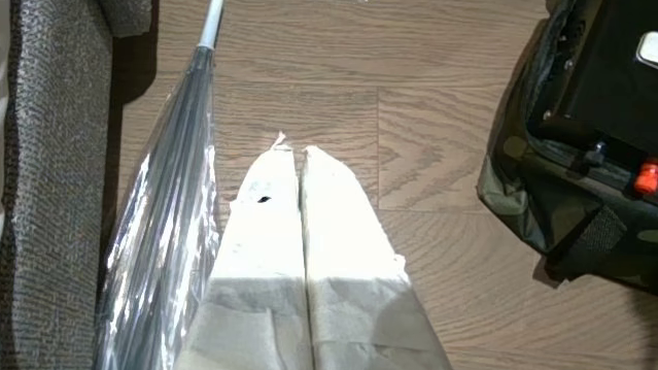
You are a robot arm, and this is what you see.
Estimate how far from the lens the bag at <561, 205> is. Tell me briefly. 65.9 cm.
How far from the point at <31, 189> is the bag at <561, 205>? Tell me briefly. About 48.7 cm, straight-line.
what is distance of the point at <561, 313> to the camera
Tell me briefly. Maybe 69.4 cm.
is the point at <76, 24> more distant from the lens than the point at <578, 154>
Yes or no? no
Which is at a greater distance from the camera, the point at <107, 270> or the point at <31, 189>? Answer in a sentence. The farther one is the point at <107, 270>.
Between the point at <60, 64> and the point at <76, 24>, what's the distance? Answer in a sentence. I'd say 5.5 cm.
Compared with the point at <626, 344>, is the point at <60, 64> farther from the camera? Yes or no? no
